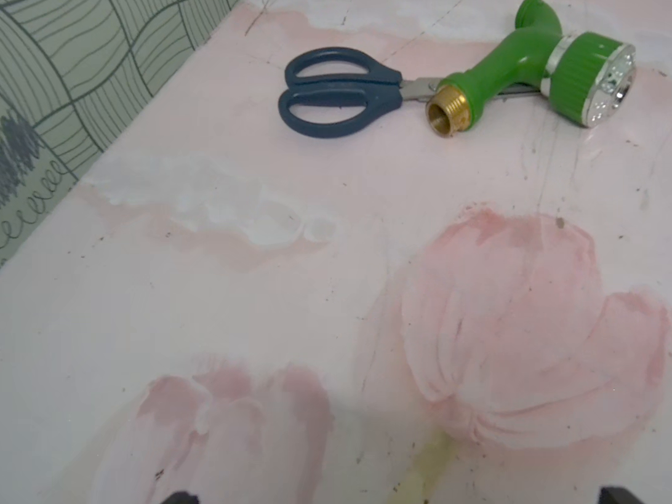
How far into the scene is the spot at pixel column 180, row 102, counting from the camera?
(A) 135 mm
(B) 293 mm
B

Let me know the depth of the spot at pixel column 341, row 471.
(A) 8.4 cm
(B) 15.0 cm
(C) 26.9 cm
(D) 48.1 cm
B

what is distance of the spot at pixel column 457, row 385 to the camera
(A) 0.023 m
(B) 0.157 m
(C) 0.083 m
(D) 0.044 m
B

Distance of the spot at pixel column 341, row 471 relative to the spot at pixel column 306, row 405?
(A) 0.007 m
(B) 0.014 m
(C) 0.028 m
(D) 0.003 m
C

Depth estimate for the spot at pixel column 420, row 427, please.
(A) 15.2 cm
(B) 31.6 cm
A

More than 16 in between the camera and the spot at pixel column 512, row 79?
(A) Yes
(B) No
B

